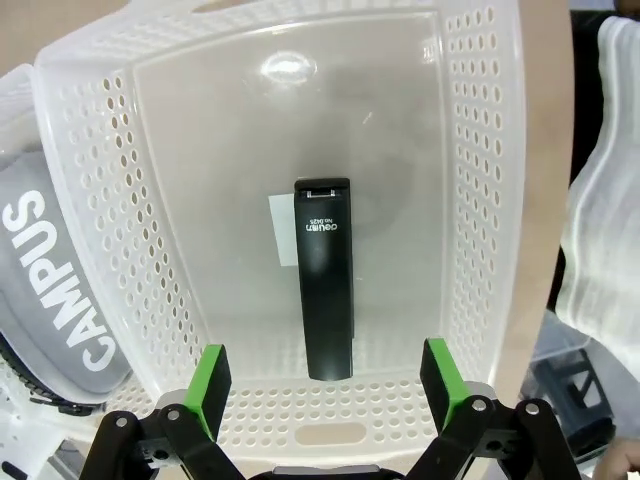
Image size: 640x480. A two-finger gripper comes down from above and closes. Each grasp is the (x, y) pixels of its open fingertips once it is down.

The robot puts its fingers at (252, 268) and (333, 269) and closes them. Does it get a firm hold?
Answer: No

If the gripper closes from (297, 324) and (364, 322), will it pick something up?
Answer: Yes

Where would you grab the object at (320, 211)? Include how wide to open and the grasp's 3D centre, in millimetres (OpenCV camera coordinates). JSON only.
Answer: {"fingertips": [[287, 272], [369, 270]], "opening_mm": 51, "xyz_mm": [4, 15, 224]}

